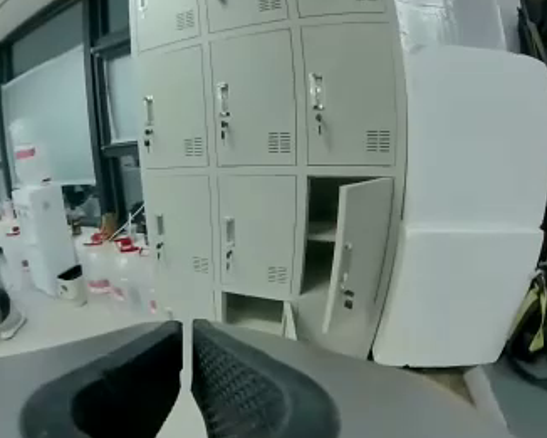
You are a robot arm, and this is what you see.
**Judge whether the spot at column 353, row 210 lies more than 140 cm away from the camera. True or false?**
false

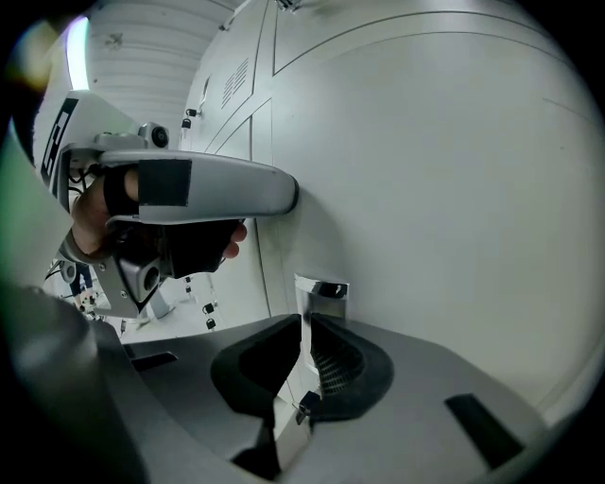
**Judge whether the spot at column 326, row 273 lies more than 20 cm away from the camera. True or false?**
false

